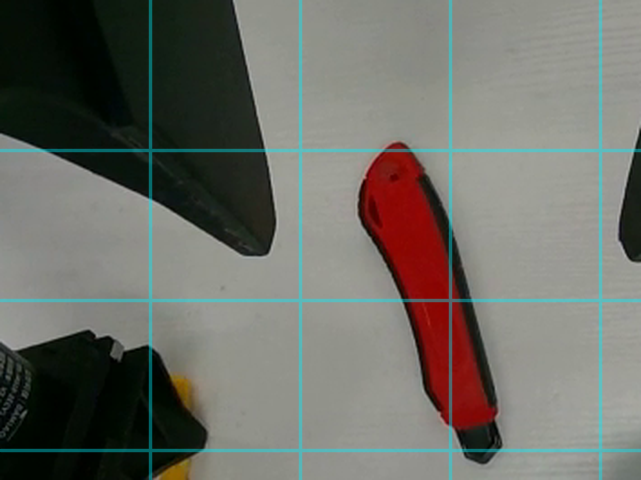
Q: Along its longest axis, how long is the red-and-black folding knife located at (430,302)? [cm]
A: Measured along its longest side, the red-and-black folding knife located at (430,302) is about 15.7 cm.
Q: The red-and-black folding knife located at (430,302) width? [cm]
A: The red-and-black folding knife located at (430,302) has a width of 3.1 cm.
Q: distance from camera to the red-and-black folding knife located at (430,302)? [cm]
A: Measured from the camera, the red-and-black folding knife located at (430,302) is 33.7 cm away.
